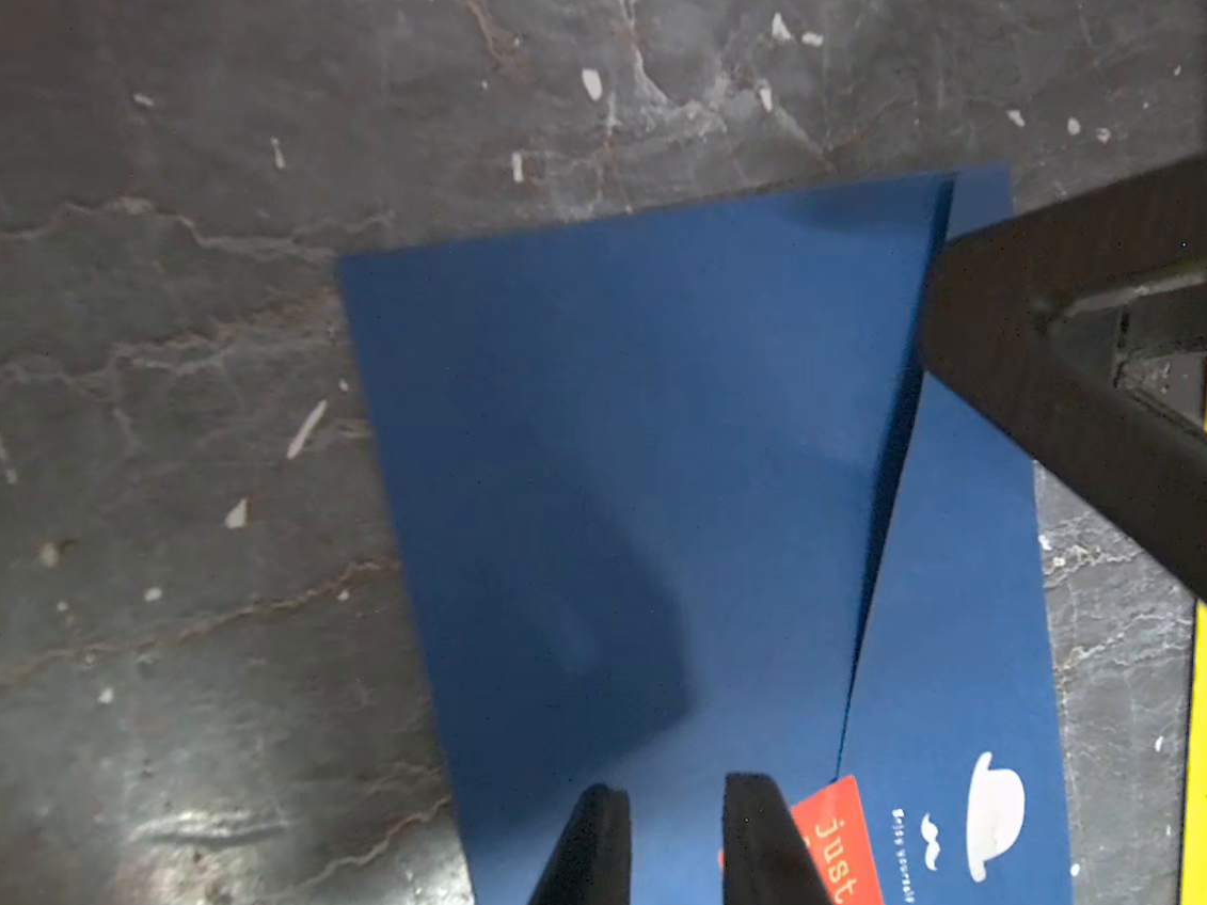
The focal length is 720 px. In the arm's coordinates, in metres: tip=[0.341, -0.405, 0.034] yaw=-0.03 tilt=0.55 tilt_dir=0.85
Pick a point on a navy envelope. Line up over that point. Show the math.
Navy envelope: pixel (633, 386)
Going straight down, the gripper lands at: (642, 769)
Offset right in the image: about -0.002 m
Offset up in the image: about 0.055 m
Image right, in the arm's axes = (cos(yaw), sin(yaw)) = (cos(-0.03), sin(-0.03)) = (1.000, -0.030)
Image up, in the arm's axes = (-sin(yaw), cos(yaw)) = (0.030, 1.000)
Move = offset right * image right + offset up * image up = -0.002 * (1.000, -0.030) + 0.055 * (0.030, 1.000) = (0.000, 0.055) m
New position = tip + move = (0.341, -0.405) + (0.000, 0.055) = (0.341, -0.350) m
Distance to move = sqrt(0.000^2 + 0.055^2) = 0.055 m
Lined up before the move (within 0.02 m)? 0.055 >= 0.02, so no
